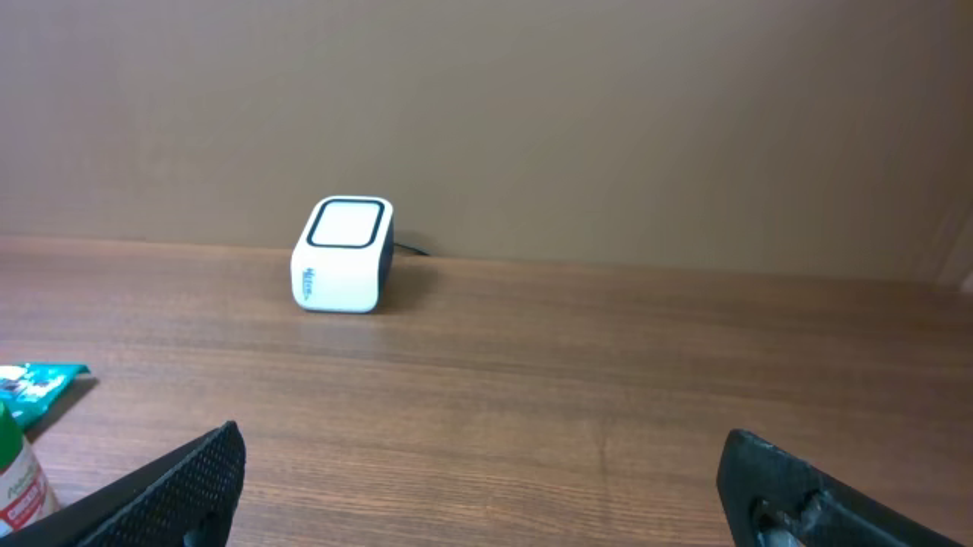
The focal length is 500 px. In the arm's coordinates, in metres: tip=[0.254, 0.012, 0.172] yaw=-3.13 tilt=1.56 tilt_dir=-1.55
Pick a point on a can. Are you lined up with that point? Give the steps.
Can: at (28, 502)
Going straight down, the gripper lands: below the image
Offset right in the image ≈ -0.222 m
Offset up in the image ≈ 0.098 m
Image right, in the arm's axes = (cos(yaw), sin(yaw)) = (cos(-3.13), sin(-3.13)) = (-1.000, -0.012)
Image up, in the arm's axes = (-sin(yaw), cos(yaw)) = (0.012, -1.000)
Move = offset right * image right + offset up * image up = -0.222 * (-1.000, -0.012) + 0.098 * (0.012, -1.000) = (0.223, -0.095) m
New position = tip + move = (0.254, 0.012) + (0.223, -0.095) = (0.477, -0.083) m
Length of the move = sqrt(0.223^2 + (-0.095)^2) = 0.242 m
Lined up (within 0.02 m)? 0.242 >= 0.02, so no
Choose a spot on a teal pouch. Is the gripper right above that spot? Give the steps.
Teal pouch: at (35, 382)
Going straight down, the gripper lands: below the image
Offset right in the image ≈ -0.334 m
Offset up in the image ≈ 0.223 m
Image right, in the arm's axes = (cos(yaw), sin(yaw)) = (cos(-3.13), sin(-3.13)) = (-1.000, -0.012)
Image up, in the arm's axes = (-sin(yaw), cos(yaw)) = (0.012, -1.000)
Move = offset right * image right + offset up * image up = -0.334 * (-1.000, -0.012) + 0.223 * (0.012, -1.000) = (0.337, -0.219) m
New position = tip + move = (0.254, 0.012) + (0.337, -0.219) = (0.591, -0.207) m
Length of the move = sqrt(0.337^2 + (-0.219)^2) = 0.402 m
Lined up (within 0.02 m)? 0.402 >= 0.02, so no
